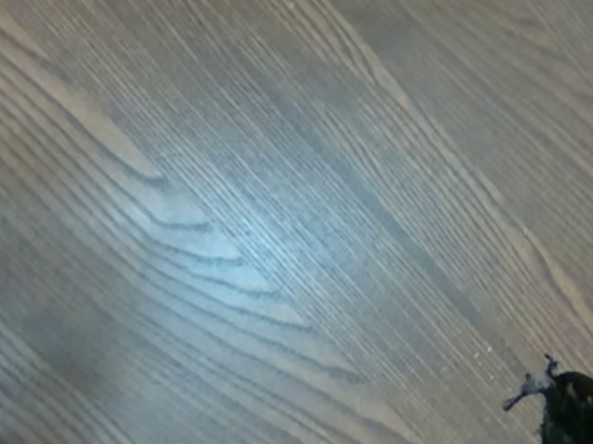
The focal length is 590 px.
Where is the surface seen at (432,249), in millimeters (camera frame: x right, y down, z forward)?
(93, 19, 410)

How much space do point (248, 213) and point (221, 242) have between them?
25mm

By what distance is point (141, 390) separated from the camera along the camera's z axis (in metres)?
0.345

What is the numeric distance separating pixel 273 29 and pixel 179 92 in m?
0.076

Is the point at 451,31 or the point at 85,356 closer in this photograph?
the point at 85,356

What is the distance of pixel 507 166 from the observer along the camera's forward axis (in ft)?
1.415

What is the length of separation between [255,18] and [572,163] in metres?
0.262

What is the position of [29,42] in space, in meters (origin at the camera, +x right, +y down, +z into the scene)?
(-0.154, -0.104, 0.326)

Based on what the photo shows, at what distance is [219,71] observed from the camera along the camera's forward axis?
362 millimetres

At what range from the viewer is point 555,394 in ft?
0.319

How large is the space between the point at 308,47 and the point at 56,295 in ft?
0.719

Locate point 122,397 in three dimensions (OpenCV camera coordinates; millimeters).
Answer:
(-102, 102, 342)

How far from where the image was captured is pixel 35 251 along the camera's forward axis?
32.6 centimetres

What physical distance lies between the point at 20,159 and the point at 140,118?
72 mm

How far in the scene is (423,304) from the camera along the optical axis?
0.407 metres

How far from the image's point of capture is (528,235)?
436 millimetres

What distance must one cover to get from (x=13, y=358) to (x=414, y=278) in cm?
25.4

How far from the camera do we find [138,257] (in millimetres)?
345

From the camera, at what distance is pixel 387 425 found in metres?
0.397

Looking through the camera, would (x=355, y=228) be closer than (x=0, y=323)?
No

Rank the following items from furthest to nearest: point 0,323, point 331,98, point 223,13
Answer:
point 331,98 > point 223,13 > point 0,323

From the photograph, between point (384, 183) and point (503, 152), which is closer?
point (384, 183)

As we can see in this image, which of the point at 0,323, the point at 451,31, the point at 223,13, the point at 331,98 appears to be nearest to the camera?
the point at 0,323
